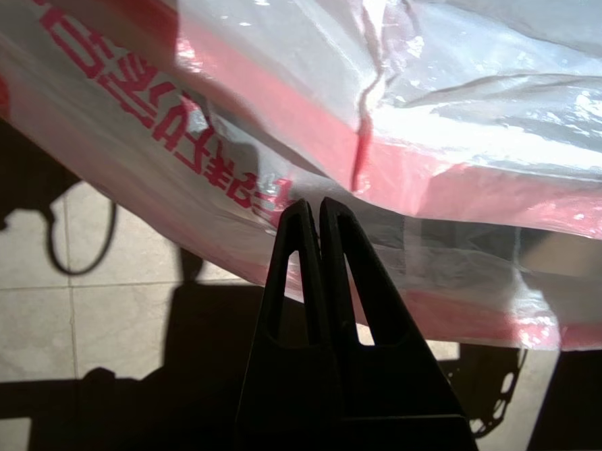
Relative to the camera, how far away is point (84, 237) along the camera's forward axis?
0.456m

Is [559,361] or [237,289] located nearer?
[237,289]

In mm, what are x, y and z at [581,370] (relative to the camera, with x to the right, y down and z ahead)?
(504, 262, 817)

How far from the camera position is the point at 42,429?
504 millimetres

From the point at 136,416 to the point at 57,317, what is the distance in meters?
0.168

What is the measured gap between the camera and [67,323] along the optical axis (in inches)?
18.83

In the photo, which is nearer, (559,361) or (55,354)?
(55,354)

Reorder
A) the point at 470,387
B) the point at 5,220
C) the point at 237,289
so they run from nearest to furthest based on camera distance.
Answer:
the point at 5,220
the point at 237,289
the point at 470,387

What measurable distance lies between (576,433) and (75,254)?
36.59 inches

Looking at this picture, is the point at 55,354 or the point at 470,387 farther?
the point at 470,387

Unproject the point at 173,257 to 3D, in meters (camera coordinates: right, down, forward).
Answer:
(-0.147, 0.036, 0.501)

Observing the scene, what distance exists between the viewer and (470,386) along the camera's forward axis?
72.3cm

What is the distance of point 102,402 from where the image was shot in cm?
52.0

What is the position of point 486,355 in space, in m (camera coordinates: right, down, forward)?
(0.298, 0.210, 0.724)

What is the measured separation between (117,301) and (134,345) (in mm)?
62

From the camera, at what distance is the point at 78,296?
1.555 ft

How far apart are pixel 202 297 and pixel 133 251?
0.330ft

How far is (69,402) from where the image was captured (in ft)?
1.659

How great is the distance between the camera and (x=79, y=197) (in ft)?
1.450

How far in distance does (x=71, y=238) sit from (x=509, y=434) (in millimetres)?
782

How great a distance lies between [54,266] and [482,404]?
26.98 inches

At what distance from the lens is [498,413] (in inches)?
30.24

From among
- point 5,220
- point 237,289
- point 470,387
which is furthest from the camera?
point 470,387
